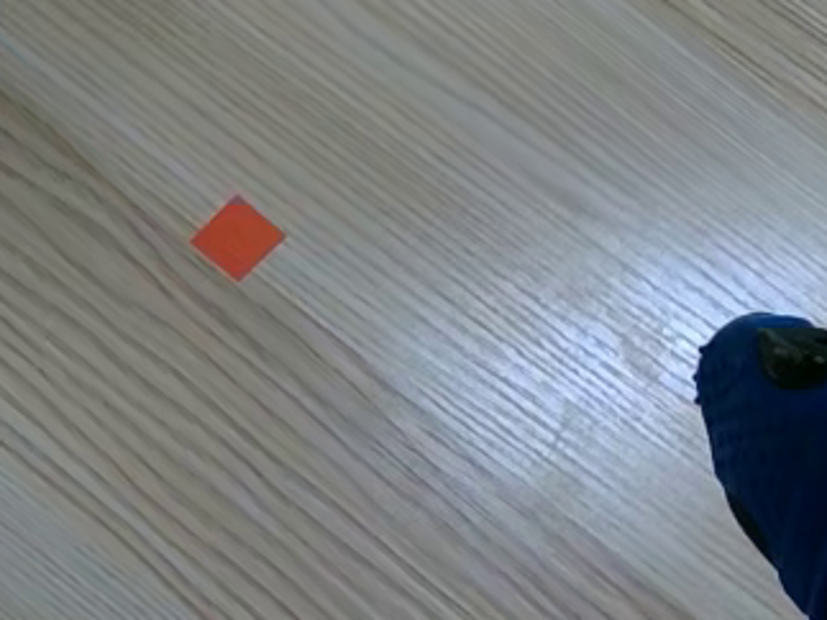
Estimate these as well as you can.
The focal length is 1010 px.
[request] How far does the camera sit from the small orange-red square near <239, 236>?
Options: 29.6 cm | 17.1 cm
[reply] 29.6 cm
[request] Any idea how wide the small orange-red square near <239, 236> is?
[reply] 2.0 cm.
